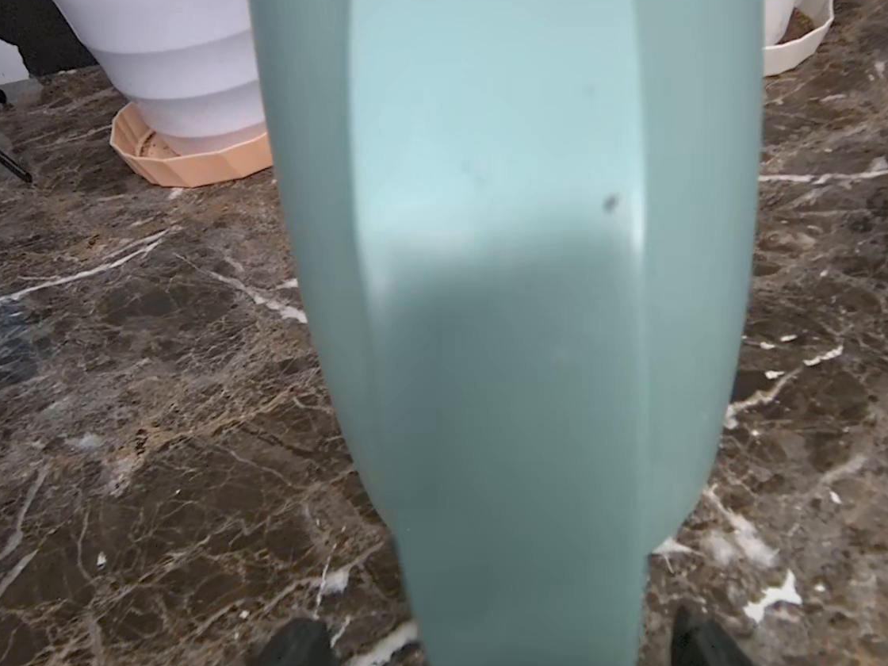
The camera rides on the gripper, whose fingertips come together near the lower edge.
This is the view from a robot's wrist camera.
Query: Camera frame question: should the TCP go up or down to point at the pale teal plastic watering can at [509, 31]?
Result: Up, in its own frame.
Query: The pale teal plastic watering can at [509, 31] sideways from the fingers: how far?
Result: About 0.1 centimetres right.
